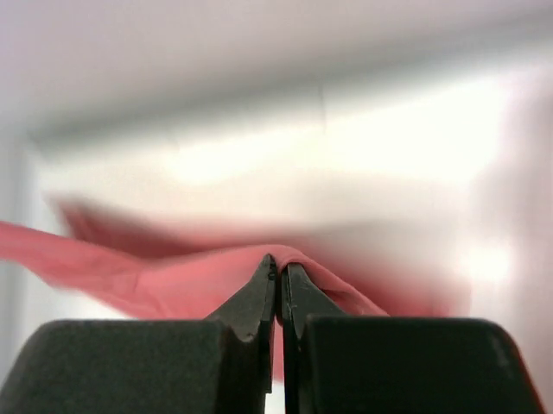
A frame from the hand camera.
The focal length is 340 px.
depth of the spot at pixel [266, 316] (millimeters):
82
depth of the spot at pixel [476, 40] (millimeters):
290
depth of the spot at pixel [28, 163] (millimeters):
783
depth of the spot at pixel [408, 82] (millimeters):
359
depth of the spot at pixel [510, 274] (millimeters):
301
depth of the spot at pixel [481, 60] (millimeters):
317
